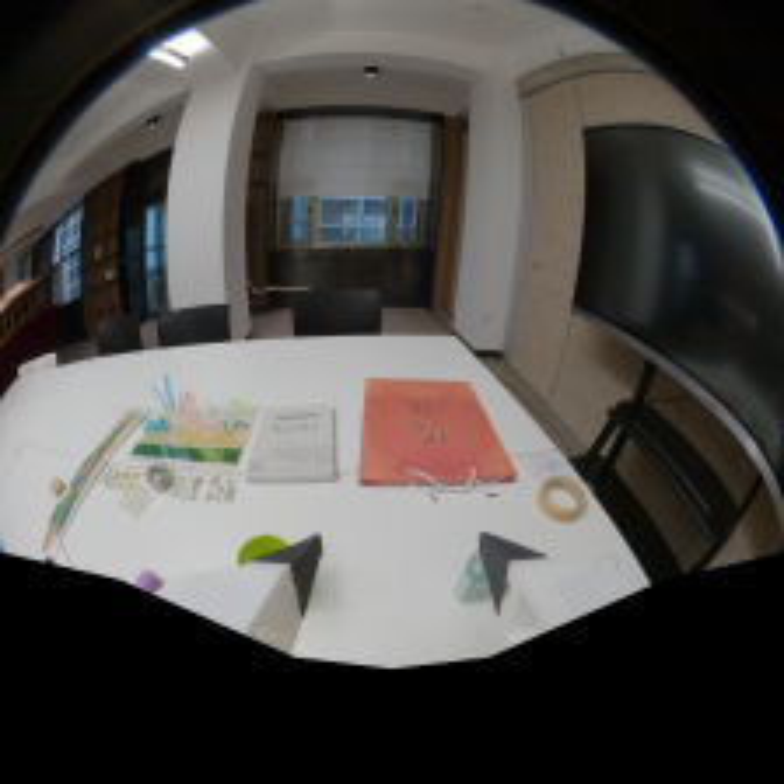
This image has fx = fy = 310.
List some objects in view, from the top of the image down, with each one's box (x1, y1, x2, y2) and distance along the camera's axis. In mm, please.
- black chair: [294, 290, 382, 336]; 1581 mm
- black chair: [158, 304, 231, 346]; 1344 mm
- orange paper folder: [360, 378, 514, 486]; 646 mm
- colorful pop-up card: [133, 378, 259, 466]; 573 mm
- white book: [245, 406, 336, 483]; 587 mm
- green round object: [238, 536, 287, 564]; 322 mm

